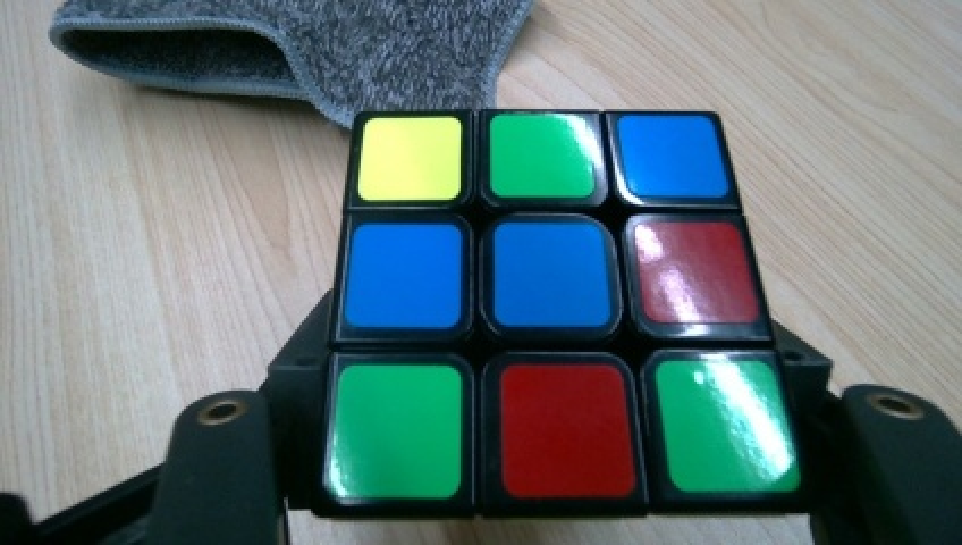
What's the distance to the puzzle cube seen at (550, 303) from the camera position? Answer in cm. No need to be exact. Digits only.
7
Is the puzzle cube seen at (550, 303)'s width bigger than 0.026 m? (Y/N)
Y
